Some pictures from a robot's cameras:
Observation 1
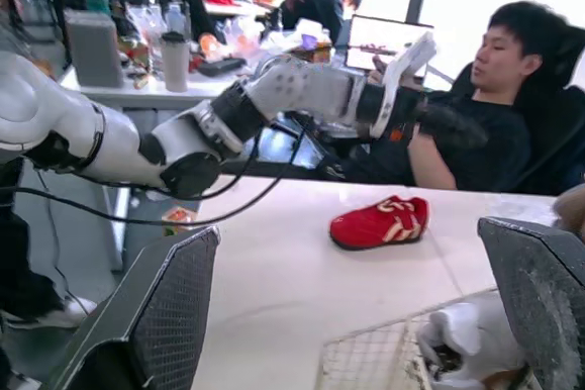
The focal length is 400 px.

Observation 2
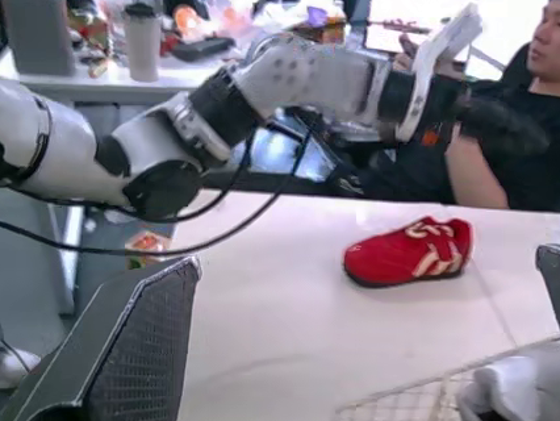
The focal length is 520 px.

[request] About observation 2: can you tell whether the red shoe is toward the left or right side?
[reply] Right.
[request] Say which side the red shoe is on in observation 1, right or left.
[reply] Right.
